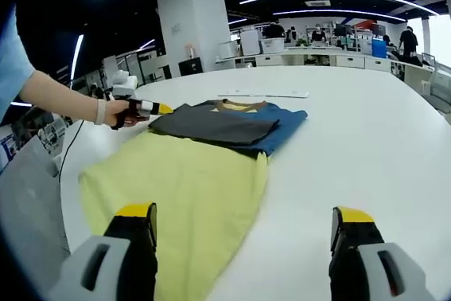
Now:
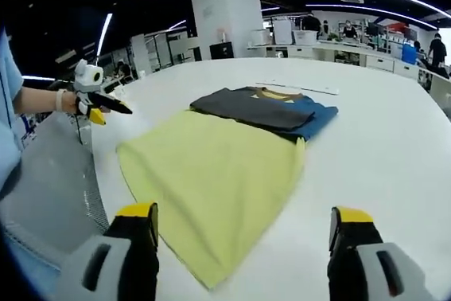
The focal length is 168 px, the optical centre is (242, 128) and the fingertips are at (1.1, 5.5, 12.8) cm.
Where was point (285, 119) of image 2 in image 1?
[246, 131]
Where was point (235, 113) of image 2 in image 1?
[192, 131]
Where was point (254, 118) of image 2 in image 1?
[212, 135]
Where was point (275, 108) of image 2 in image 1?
[235, 121]
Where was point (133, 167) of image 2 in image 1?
[92, 197]
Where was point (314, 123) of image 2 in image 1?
[279, 131]
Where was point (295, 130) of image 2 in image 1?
[256, 144]
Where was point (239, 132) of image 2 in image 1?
[195, 152]
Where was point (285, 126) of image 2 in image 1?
[245, 140]
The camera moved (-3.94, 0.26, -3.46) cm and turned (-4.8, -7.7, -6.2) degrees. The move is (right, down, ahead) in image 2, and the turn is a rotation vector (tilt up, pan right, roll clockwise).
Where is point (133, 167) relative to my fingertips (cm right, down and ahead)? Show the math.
Match in image 1: (92, 197)
Lens distortion: too large to triangulate
Depth: about 25.7 cm
Right of the camera: about -20.1 cm
Down from the camera: about 7.1 cm
From the fingertips = (right, down, depth) - fingertips = (-20.1, 7.1, 25.7) - (1.1, 5.5, 12.8) = (-21.2, 1.6, 12.9) cm
Between the fingers? no
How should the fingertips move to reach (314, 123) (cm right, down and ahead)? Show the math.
Match in image 1: (279, 131)
Lens distortion: too large to triangulate
Depth: about 29.7 cm
Right of the camera: about 13.6 cm
Down from the camera: about -1.1 cm
From the fingertips = (right, down, depth) - fingertips = (13.6, -1.1, 29.7) - (1.1, 5.5, 12.8) = (12.5, -6.6, 16.9) cm
Between the fingers? no
